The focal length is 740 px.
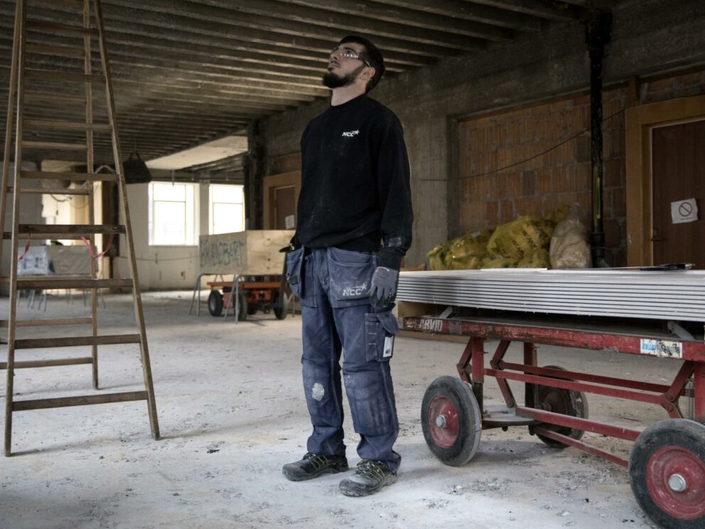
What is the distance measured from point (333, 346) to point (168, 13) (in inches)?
220

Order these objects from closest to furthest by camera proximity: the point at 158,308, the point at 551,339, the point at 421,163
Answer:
the point at 551,339, the point at 421,163, the point at 158,308

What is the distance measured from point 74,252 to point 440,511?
11.4 metres

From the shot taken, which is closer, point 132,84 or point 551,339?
point 551,339

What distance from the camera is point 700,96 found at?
652cm

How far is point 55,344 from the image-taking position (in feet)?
11.5

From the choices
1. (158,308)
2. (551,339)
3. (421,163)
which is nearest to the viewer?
(551,339)

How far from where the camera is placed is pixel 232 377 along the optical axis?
18.0 feet

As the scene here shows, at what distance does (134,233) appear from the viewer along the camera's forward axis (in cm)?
2005

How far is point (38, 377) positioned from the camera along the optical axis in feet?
18.5

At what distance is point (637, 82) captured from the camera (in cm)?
713

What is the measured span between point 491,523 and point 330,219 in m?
1.25

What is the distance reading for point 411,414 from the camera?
4.07 meters

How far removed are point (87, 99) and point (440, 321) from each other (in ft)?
8.76

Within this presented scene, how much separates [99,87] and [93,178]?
770 cm

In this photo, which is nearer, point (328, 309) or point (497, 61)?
point (328, 309)

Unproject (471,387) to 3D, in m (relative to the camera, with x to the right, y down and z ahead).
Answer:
(0.53, 0.54, 3.26)

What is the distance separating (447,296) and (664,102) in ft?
15.4

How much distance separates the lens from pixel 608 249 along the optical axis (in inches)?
293

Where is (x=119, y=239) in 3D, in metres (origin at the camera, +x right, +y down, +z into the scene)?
(-5.84, -0.63, 18.71)

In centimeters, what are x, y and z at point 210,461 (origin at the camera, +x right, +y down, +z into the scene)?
(-62, 86, 324)

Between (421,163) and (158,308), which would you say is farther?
(158,308)

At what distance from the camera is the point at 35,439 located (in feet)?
12.2
